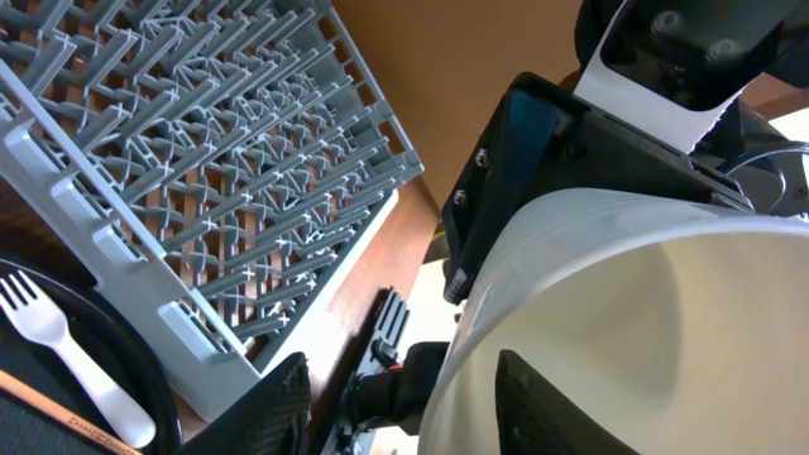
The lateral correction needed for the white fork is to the left.
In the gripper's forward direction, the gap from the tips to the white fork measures 6 inches.
